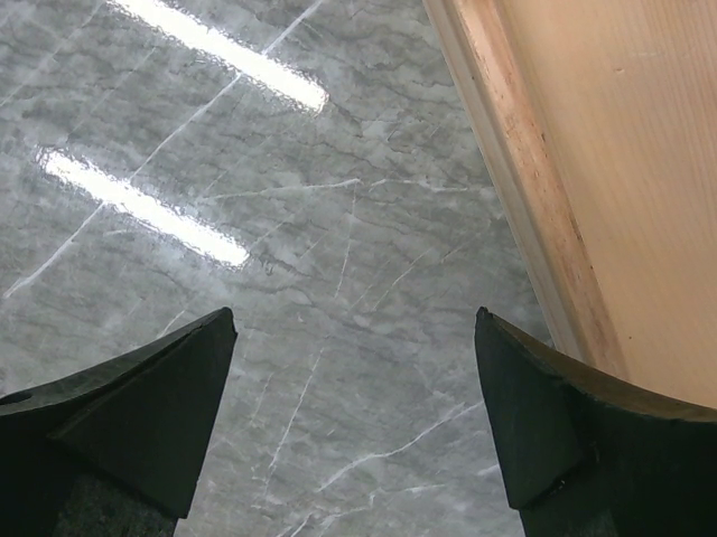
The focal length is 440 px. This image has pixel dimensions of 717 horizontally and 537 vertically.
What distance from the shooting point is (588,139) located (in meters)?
0.233

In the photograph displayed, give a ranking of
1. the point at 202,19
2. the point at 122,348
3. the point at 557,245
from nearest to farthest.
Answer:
the point at 557,245 → the point at 202,19 → the point at 122,348

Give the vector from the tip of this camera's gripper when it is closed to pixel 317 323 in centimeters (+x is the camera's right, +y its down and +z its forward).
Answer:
(-2.4, 1.6, 11.2)

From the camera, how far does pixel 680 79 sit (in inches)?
8.90

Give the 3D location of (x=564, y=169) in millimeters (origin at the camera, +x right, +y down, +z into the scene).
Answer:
(106, -52, 236)

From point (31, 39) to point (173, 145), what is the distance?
0.093 metres

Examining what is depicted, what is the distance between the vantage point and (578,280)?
0.648 feet

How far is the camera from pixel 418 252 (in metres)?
0.252

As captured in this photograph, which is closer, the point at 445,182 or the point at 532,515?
the point at 532,515

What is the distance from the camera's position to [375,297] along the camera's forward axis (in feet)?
0.845

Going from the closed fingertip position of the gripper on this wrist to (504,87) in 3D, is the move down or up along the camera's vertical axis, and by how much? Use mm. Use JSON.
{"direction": "up", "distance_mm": 94}

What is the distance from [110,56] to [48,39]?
0.112ft

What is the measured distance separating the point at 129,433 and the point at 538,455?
84 mm

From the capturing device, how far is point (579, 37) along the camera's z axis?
22.4cm

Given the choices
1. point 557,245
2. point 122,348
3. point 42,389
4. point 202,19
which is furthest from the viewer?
point 122,348

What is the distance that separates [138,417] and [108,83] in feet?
0.730

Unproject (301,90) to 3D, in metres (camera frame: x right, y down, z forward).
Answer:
(-0.035, -0.096, 0.238)

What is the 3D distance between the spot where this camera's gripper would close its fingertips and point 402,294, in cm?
11.1

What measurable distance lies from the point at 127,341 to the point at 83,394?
0.213 meters

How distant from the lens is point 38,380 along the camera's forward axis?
0.274m

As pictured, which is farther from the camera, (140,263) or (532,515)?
(140,263)

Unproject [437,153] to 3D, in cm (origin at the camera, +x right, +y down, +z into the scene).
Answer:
(3.9, -6.2, 24.2)

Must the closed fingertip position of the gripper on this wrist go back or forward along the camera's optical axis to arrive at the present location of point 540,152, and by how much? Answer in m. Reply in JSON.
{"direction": "forward", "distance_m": 0.039}

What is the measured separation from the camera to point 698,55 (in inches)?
8.80

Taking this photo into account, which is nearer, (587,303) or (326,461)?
(587,303)

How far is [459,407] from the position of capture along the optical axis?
26.9 cm

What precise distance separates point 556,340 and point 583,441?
0.194m
